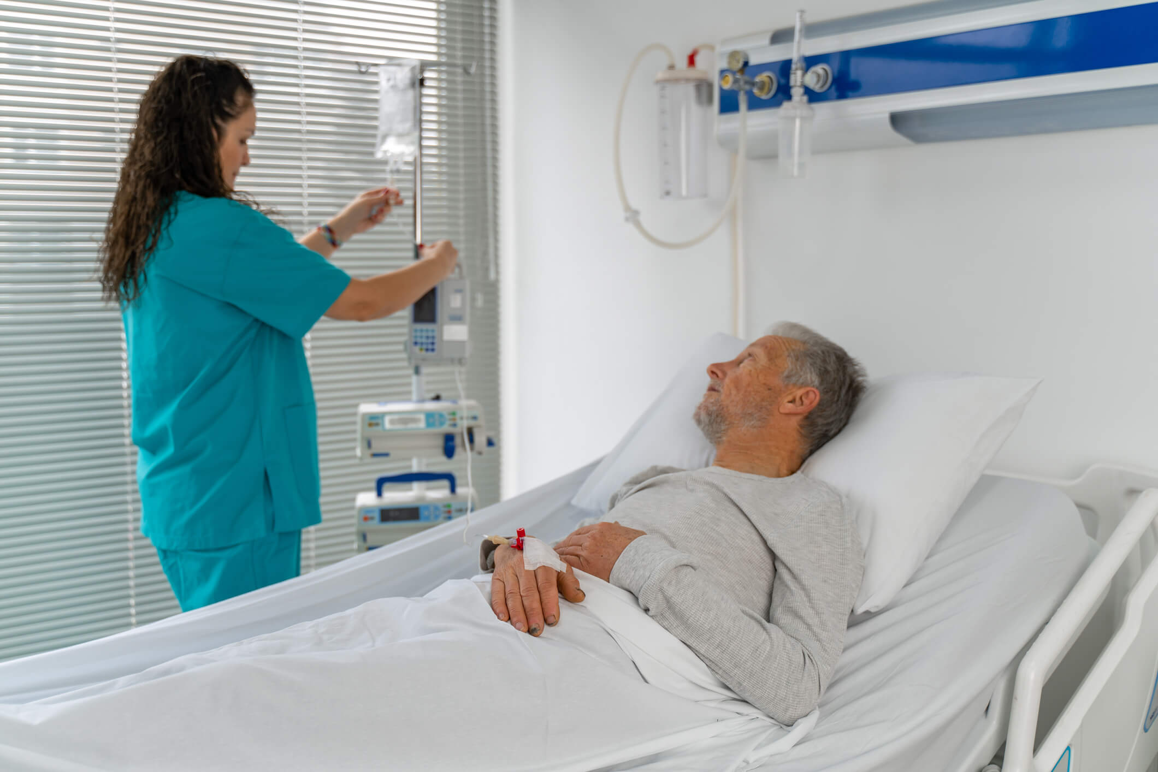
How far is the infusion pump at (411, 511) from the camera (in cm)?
217.8
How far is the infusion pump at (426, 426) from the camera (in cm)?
216.6
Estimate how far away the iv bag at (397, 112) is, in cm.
225.4
